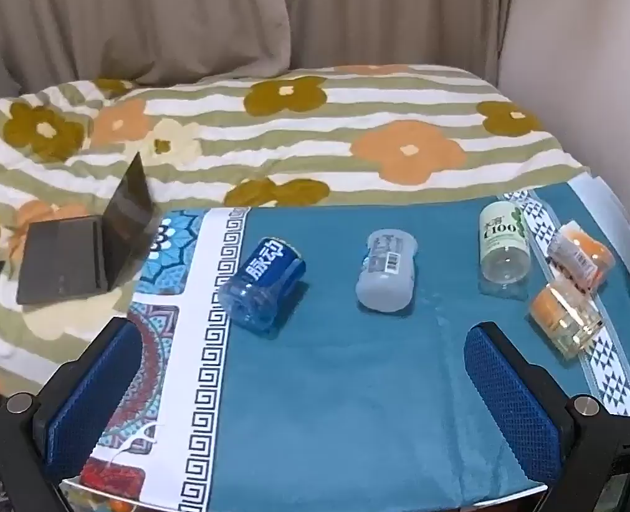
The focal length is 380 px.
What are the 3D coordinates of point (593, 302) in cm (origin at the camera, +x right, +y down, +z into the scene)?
(35.8, 7.1, 39.9)

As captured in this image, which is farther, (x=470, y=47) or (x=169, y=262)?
(x=470, y=47)

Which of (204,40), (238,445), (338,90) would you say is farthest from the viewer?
(204,40)

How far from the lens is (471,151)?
3.043ft

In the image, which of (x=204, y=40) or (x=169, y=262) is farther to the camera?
(x=204, y=40)

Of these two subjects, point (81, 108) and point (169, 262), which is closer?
point (169, 262)

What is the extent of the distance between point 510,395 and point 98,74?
1.73m

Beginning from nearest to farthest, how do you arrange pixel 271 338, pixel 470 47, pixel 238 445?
pixel 238 445 → pixel 271 338 → pixel 470 47

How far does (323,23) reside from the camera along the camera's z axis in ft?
4.28

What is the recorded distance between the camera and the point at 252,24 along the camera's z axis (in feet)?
3.95

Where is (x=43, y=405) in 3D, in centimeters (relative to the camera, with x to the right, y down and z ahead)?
(-6.2, 3.7, 6.8)

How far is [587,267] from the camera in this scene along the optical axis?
38.3 cm

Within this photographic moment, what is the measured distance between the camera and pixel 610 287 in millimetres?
408

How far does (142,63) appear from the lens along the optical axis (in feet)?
4.46

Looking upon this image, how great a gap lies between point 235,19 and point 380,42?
59.5 centimetres

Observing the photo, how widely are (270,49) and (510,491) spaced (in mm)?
1419

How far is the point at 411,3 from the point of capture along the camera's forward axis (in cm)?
125.8

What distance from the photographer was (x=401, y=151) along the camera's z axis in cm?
94.2

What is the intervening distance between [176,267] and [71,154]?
0.87 m

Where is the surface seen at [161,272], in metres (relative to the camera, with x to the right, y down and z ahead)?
(-0.198, 0.025, 0.469)

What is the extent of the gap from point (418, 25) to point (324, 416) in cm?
151.9

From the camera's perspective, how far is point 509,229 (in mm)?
411

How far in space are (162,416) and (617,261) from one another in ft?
2.01
